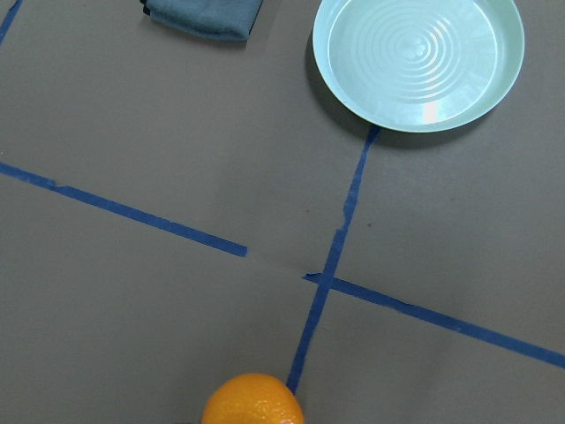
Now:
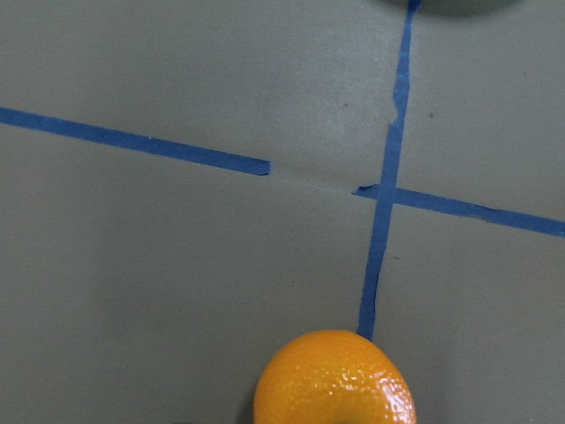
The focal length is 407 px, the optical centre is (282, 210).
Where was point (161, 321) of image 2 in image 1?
[161, 347]
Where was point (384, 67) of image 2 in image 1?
[340, 185]
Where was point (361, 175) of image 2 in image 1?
[310, 265]
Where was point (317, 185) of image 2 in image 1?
[277, 268]
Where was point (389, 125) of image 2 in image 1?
[337, 230]
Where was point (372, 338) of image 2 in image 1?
[298, 383]
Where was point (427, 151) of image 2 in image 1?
[362, 252]
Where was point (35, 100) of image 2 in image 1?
[104, 188]
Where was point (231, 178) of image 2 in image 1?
[220, 256]
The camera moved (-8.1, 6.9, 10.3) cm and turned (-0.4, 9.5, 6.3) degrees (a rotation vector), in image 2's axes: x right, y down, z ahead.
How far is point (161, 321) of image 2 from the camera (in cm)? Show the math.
In image 1: (161, 347)
Lens distortion: small
With the camera's turn undone = (161, 347) rotated by (0.4, -9.5, -6.3) degrees = (101, 369)
Disparity in x = 101 − 161 = -60 px
Pixels from centre = 101 − 282 = -181 px
Depth = (focal length × move right − pixels from centre × move ahead) / disparity = (407 × (-8.1) − (-181) × 10.3) / (-60) = (-3296.7 − (-1864.3)) / (-60) = -1432.4 / (-60) = 23.9 cm
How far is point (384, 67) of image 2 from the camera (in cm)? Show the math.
In image 1: (340, 185)
Lens distortion: small
With the camera's turn undone = (340, 185) rotated by (0.4, -9.5, -6.3) degrees = (269, 180)
Disparity in x = 269 − 384 = -115 px
Pixels from centre = 269 − 282 = -13 px
Depth = (focal length × move right − pixels from centre × move ahead) / disparity = (407 × (-8.1) − (-13) × 10.3) / (-115) = (-3296.7 − (-133.9)) / (-115) = -3162.8 / (-115) = 27.5 cm
